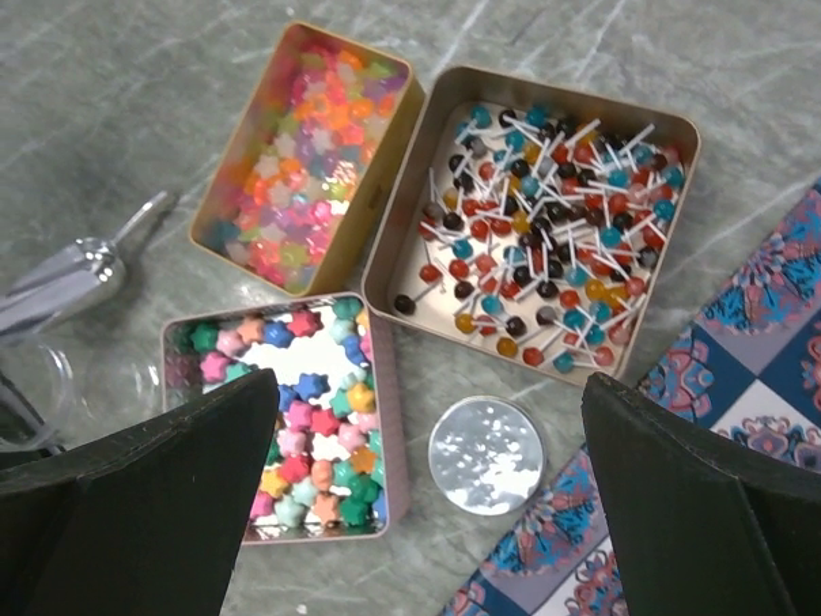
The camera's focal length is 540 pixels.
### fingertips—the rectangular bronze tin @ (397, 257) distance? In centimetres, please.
It's 27.5 cm.

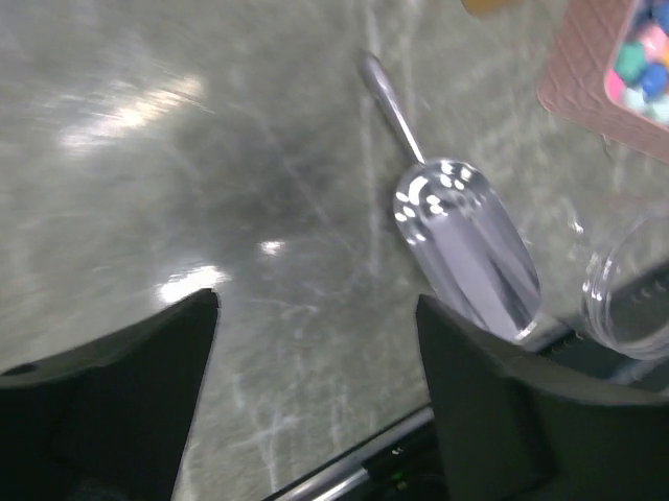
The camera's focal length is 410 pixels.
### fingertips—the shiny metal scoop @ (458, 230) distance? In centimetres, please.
It's 13.1 cm.

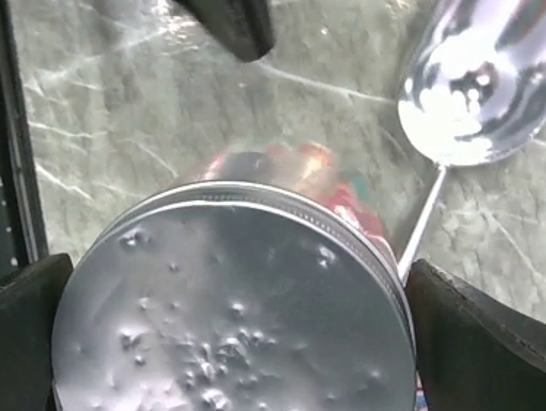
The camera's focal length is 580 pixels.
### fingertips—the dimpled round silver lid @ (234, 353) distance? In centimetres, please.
It's 2.8 cm.

